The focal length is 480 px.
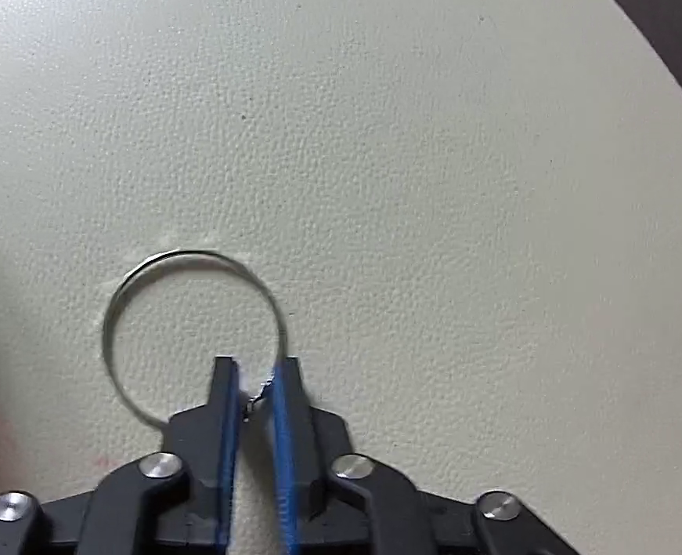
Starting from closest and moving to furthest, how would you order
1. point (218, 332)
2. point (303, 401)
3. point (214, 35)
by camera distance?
point (303, 401) → point (218, 332) → point (214, 35)

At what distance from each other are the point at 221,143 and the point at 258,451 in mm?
92

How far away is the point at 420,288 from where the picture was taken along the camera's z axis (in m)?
0.142

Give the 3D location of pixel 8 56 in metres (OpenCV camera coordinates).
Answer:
(-0.122, -0.083, 0.135)

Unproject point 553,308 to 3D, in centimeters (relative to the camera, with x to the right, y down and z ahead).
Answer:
(7.1, 1.1, 14.9)

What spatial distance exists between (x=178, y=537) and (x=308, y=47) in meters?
0.154

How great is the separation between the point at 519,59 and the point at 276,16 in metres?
0.099

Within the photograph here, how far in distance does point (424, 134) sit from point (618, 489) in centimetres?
14.1

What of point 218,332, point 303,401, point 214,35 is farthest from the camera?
point 214,35

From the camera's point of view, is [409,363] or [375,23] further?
[375,23]

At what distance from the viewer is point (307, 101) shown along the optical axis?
0.497 feet

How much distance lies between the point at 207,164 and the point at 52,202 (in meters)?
0.050

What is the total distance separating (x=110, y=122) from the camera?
136mm

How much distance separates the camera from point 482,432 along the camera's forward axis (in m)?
0.133

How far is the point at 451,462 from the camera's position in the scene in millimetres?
129

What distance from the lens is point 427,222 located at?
0.485 feet

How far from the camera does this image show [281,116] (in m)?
0.148

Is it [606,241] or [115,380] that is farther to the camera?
[606,241]

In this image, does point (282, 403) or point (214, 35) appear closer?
point (282, 403)

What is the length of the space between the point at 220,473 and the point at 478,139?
134 mm

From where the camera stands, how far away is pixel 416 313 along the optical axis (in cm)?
14.0

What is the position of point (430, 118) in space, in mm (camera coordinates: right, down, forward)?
(32, -54, 158)

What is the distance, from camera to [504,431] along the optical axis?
0.442ft
